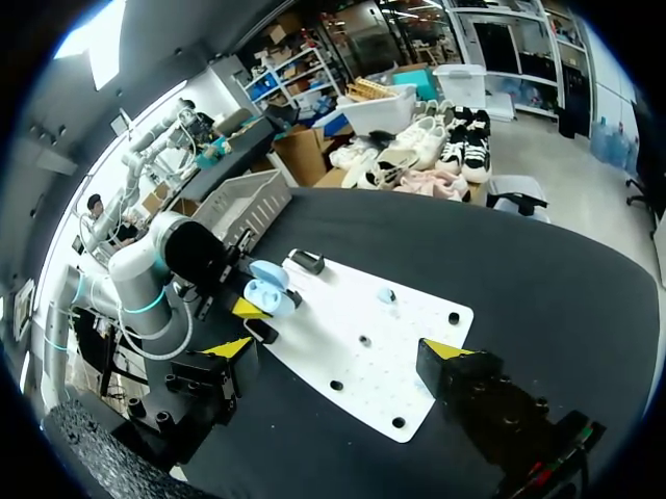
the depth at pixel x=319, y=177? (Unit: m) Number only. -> 1.570
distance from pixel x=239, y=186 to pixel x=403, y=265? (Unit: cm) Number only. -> 57.5
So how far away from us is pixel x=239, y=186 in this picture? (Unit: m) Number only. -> 0.619
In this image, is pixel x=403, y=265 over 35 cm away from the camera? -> no
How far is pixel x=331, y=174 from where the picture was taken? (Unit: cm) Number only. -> 99.7
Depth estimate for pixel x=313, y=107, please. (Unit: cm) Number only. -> 289.5
